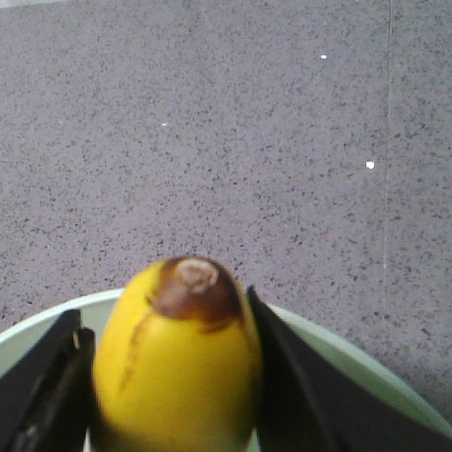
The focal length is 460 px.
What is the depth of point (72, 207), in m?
0.334
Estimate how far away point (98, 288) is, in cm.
28.6
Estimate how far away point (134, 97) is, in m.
0.393
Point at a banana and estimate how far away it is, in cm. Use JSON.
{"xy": [177, 363], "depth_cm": 8.0}
